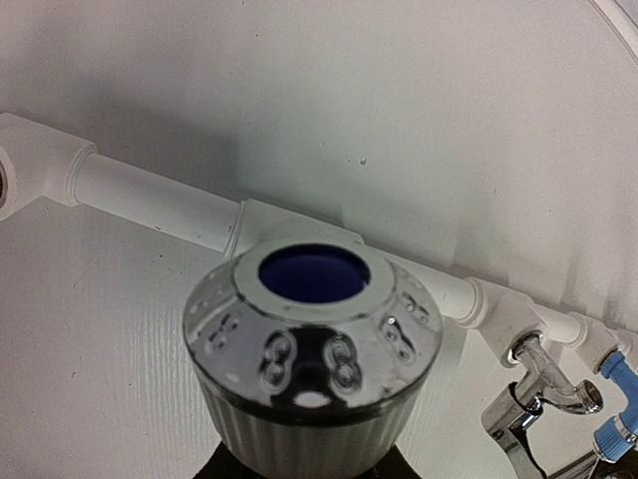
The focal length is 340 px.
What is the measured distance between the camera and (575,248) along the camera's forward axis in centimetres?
25.9

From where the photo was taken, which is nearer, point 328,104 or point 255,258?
point 255,258

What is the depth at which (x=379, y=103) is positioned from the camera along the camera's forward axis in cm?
19.6

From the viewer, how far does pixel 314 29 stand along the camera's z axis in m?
0.183

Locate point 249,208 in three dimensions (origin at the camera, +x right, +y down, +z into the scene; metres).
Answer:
(-0.029, -0.012, 0.160)

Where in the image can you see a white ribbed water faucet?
(311, 349)

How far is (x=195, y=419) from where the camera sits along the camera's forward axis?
0.593ft

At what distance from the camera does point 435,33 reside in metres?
0.204

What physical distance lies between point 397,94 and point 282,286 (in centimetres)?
17.8

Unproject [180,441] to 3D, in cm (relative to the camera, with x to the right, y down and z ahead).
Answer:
(-8.3, 13.3, 17.9)

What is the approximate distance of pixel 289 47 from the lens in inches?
7.08

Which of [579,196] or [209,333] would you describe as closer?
[209,333]

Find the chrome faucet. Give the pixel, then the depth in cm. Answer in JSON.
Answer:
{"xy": [533, 394], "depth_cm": 15.3}

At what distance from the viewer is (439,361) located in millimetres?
222

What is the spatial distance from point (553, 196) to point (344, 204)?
200 millimetres

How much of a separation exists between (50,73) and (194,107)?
0.321 ft

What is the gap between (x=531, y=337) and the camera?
17.4 cm

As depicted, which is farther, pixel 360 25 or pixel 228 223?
pixel 360 25

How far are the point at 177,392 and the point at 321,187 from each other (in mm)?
149
